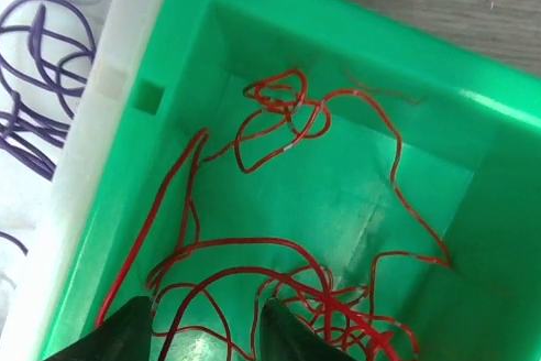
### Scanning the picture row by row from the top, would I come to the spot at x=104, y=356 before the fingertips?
no

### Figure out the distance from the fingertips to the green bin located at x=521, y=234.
about 9.6 centimetres

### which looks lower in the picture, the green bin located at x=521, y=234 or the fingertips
the fingertips

